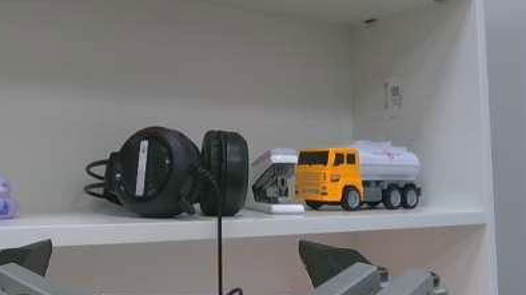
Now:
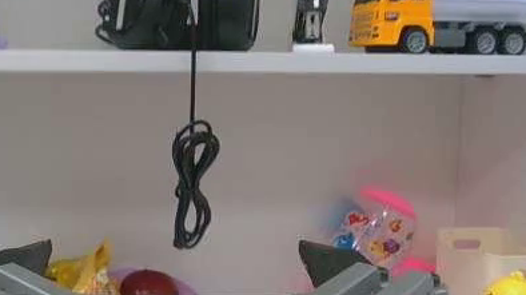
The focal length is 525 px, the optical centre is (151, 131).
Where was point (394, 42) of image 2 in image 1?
[338, 199]
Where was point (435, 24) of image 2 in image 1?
[363, 184]
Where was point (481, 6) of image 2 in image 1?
[389, 168]
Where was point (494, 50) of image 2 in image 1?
[400, 203]
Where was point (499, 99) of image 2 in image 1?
[390, 235]
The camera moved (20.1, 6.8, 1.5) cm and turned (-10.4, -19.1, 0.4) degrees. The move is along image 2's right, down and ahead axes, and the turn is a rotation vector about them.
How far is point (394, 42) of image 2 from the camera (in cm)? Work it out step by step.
Same point in image 1: (338, 199)
Lens distortion: small
Corrected for the turn = (338, 199) rotated by (10.4, 19.1, -0.4) degrees = (570, 104)
Disparity in x = 570 - 394 = 176 px
Pixels from centre = 570 - 151 = 419 px
Depth = (focal length · move right - pixels from centre · move ahead) / disparity = (525 · 20.1 - 419 · 1.5) / 176 = (10552.5 - 628.5) / 176 = 9924 / 176 = 56.4 cm
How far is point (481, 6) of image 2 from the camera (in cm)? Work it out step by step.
Same point in image 1: (389, 168)
Lens distortion: small
Corrected for the turn = (389, 168) rotated by (10.4, 19.1, -0.4) degrees = (651, 66)
Disparity in x = 651 - 481 = 170 px
Pixels from centre = 651 - 151 = 500 px
Depth = (focal length · move right - pixels from centre · move ahead) / disparity = (525 · 20.1 - 500 · 1.5) / 170 = (10552.5 - 750) / 170 = 9802.5 / 170 = 57.7 cm
